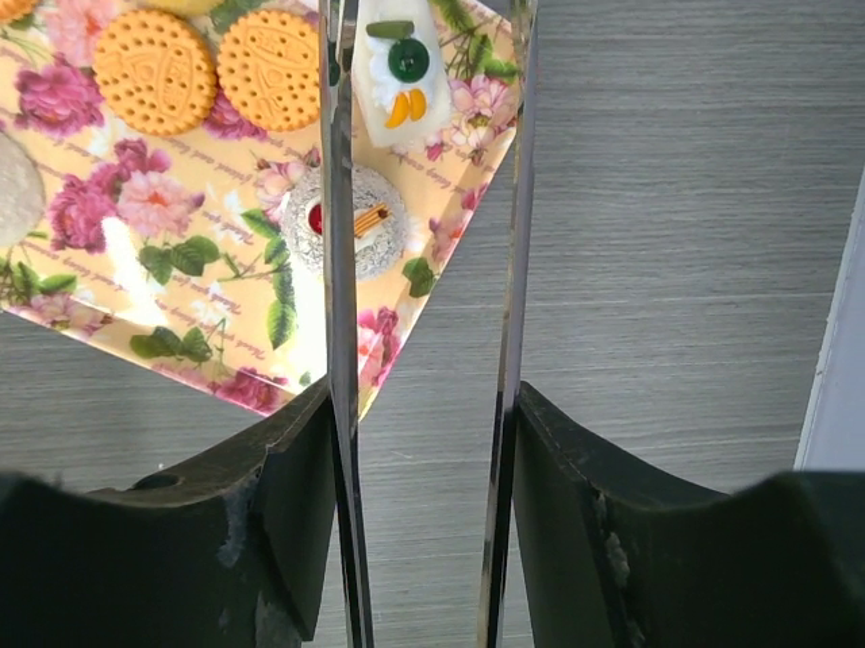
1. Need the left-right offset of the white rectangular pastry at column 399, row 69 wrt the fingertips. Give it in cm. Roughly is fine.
1 centimetre left or so.
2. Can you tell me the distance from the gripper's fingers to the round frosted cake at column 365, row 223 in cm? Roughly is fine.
roughly 9 centimetres
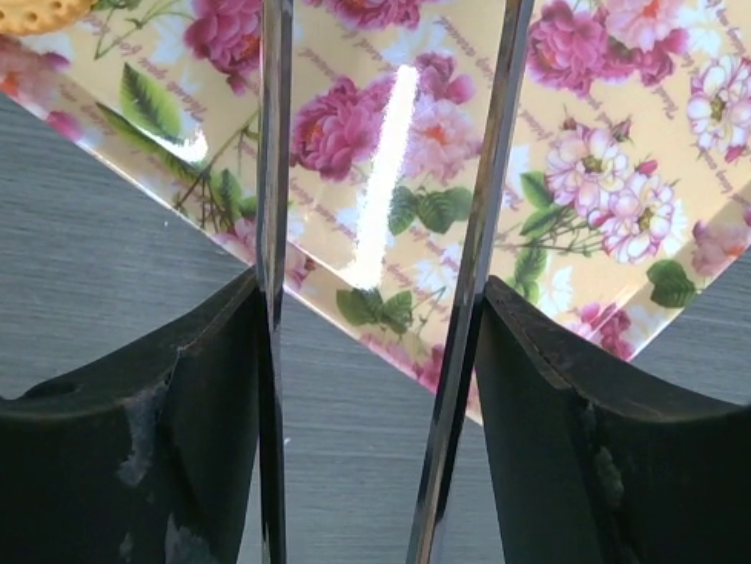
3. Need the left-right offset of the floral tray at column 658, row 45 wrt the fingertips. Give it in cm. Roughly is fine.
10 centimetres right or so.
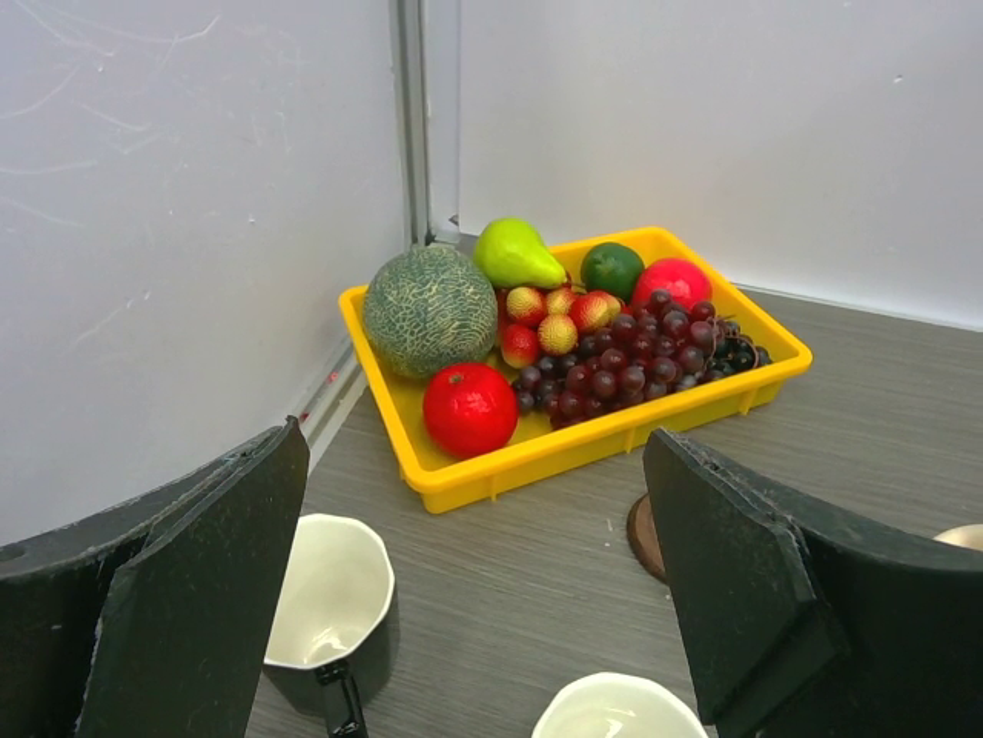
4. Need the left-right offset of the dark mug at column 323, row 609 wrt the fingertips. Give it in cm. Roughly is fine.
10 centimetres left or so.
